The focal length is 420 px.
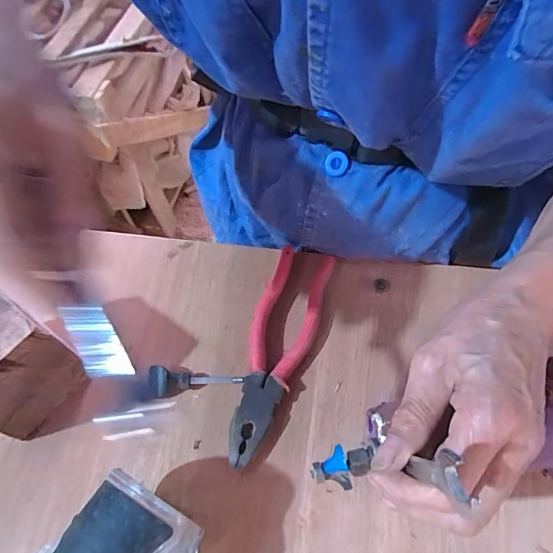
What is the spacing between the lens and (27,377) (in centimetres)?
28.9

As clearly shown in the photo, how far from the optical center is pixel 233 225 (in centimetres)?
44.9

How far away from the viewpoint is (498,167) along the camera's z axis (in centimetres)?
25.2

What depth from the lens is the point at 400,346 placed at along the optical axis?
34.1 centimetres

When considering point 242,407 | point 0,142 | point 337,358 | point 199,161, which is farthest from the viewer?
point 199,161

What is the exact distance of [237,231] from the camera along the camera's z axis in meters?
0.448

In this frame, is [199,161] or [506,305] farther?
[199,161]

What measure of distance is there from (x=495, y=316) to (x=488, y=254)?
0.163 m

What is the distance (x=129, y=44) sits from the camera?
1.283 m

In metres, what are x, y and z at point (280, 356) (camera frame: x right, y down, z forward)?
(0.004, 0.069, 0.346)

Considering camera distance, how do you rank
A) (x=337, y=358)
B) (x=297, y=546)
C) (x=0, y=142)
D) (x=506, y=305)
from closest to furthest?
(x=0, y=142) < (x=506, y=305) < (x=297, y=546) < (x=337, y=358)

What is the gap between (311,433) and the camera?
0.308m

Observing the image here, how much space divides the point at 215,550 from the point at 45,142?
0.260 meters

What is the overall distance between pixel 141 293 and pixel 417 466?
11.03 inches

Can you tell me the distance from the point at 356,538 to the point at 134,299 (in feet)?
0.874

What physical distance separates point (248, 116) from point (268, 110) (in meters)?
0.040

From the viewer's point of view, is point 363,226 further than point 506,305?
Yes

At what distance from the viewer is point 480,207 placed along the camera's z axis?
32.6 cm

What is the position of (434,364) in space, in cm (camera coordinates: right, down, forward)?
(8.3, 4.8, 21.6)

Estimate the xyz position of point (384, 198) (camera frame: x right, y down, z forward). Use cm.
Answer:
(8.1, -5.5, 32.3)

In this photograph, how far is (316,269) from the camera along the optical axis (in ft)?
1.269

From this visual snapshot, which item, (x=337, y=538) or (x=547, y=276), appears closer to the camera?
(x=547, y=276)

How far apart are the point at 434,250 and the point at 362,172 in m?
0.096
